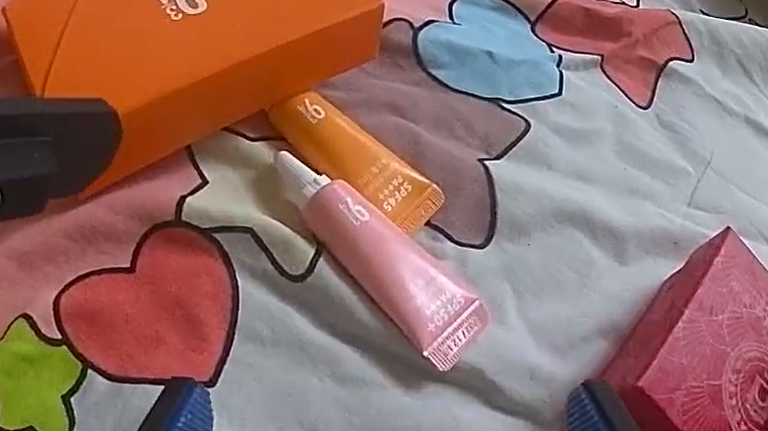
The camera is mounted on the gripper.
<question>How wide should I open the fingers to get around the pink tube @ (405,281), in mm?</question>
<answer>18 mm</answer>
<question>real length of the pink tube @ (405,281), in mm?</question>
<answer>74 mm</answer>
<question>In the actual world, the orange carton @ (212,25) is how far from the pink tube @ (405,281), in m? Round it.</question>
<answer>0.09 m</answer>
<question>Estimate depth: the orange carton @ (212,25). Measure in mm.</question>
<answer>156 mm</answer>
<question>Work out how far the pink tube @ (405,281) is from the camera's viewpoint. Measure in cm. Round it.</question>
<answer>16 cm</answer>
